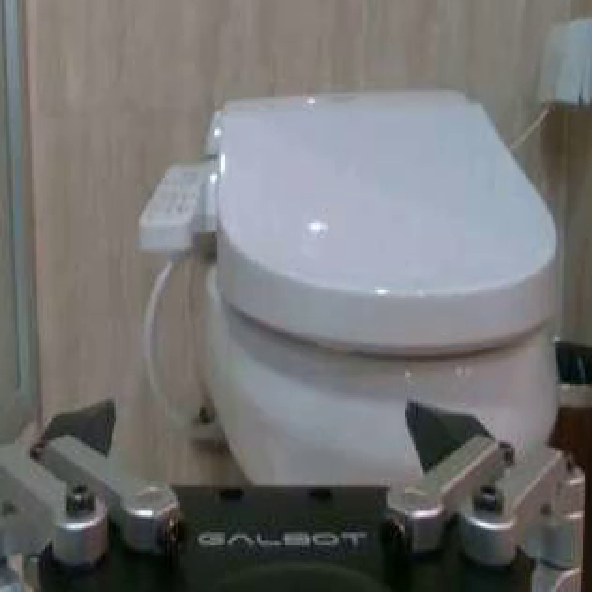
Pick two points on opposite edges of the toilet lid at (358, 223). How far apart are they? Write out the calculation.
Actual span ≈ 34.9 cm
Edges: (219, 228), (549, 217)
Span in the image = √((549 - 219)² + (228 - 217)²) = 330 px
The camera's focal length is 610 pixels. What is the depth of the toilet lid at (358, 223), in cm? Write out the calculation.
Depth = focal length × actual span / span in the image = 610 × 34.9 / 330 = 64.5 cm
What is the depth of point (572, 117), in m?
1.209
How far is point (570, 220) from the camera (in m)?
1.225
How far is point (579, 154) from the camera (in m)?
1.195
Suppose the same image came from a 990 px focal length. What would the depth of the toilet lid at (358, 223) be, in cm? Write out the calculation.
Depth = focal length × actual span / span in the image = 990 × 34.9 / 330 = 104.7 cm
